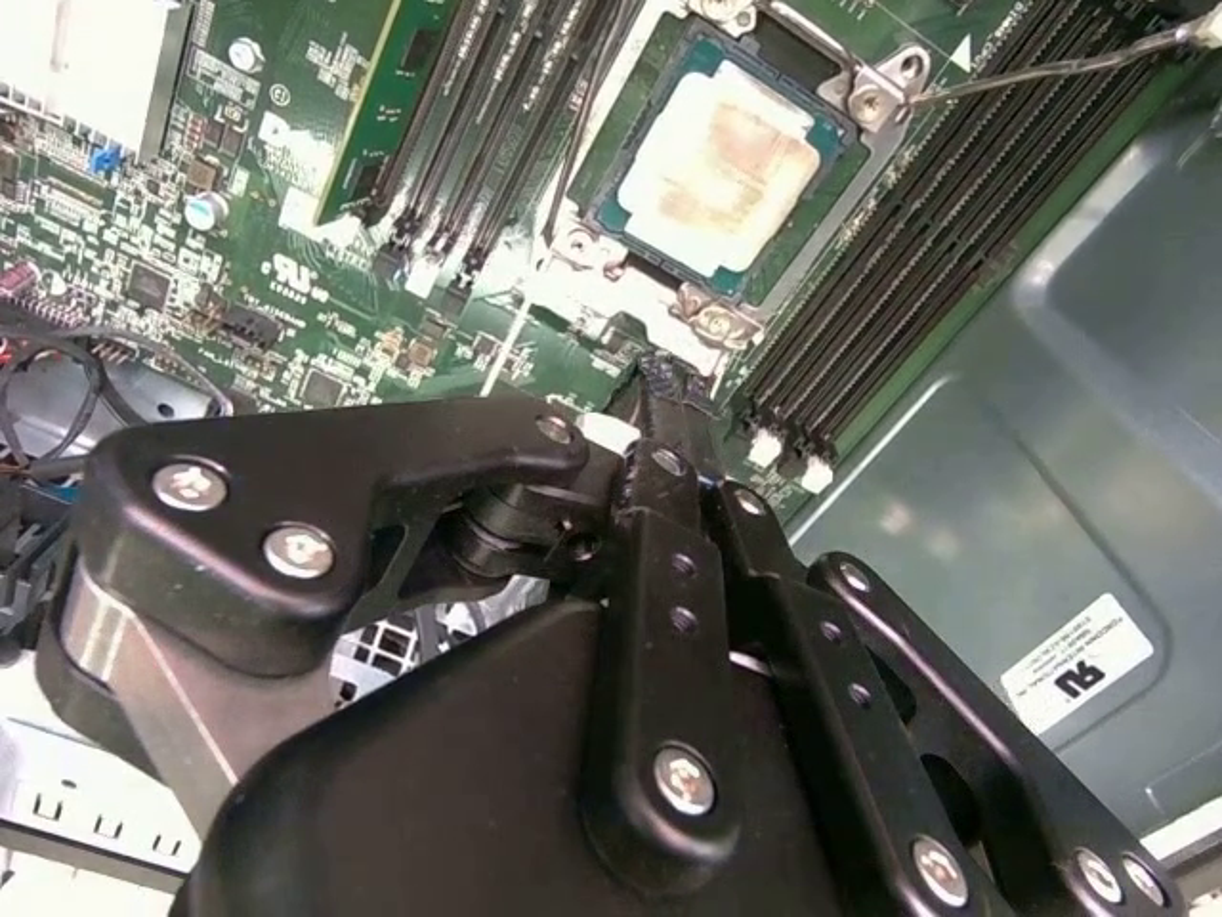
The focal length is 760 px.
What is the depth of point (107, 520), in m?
0.064
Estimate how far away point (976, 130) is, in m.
0.197
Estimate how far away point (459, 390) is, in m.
0.246
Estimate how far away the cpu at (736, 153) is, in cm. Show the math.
Real size: about 5.7 cm
Opposite edges: (665, 270), (784, 76)
Size in the image = sqrt((784 - 665)^2 + (270 - 76)^2) = 228 px
Distance = focal length * real size / size in the image = 760 * 5.7 / 228 = 19.0 cm
